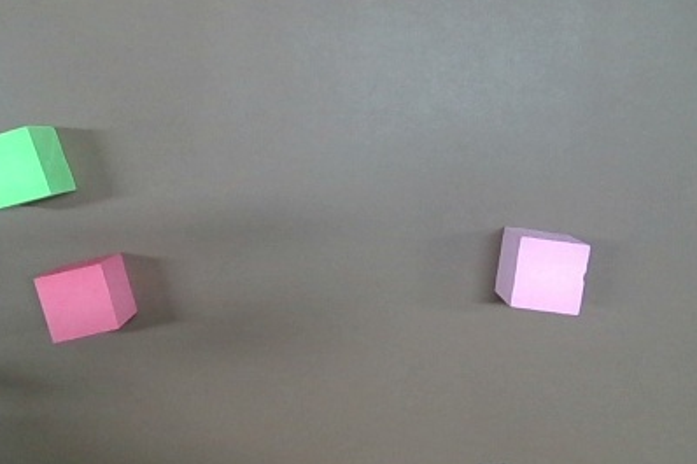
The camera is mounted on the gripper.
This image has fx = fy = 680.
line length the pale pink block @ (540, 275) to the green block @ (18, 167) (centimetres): 44.4
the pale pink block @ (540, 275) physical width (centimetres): 7.0
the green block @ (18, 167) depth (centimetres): 56.1
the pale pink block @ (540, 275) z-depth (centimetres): 56.7
